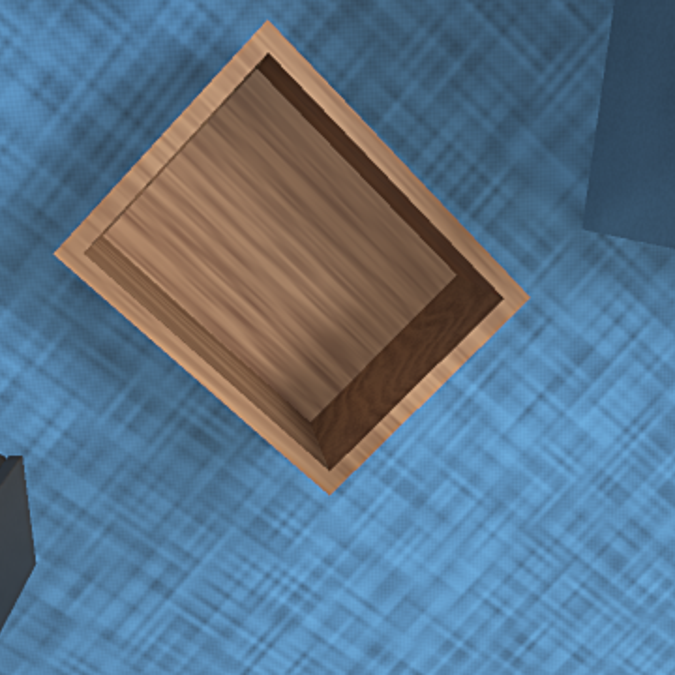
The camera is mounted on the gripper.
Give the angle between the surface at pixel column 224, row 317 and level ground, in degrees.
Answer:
0
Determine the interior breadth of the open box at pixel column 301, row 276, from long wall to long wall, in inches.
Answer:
1.8
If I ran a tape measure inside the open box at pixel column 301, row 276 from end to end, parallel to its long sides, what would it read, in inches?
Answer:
2.4
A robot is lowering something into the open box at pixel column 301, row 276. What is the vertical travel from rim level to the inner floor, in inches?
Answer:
1.1
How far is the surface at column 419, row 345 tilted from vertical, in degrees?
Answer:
0
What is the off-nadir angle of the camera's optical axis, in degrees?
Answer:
17
